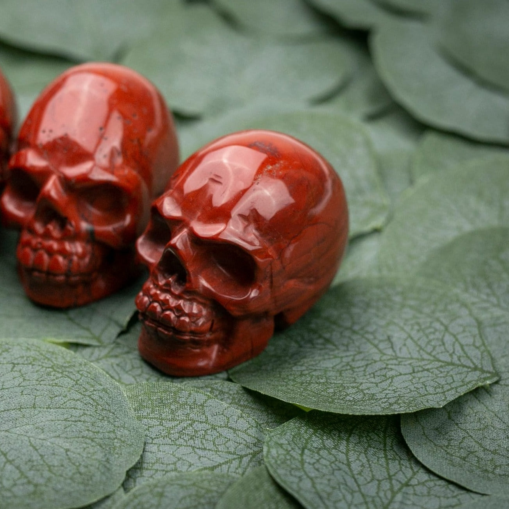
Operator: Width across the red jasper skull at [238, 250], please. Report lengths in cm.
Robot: 3.0 centimetres
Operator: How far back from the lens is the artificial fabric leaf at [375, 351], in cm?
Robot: 17.4 centimetres
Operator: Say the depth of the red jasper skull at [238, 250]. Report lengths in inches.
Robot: 6.4 inches
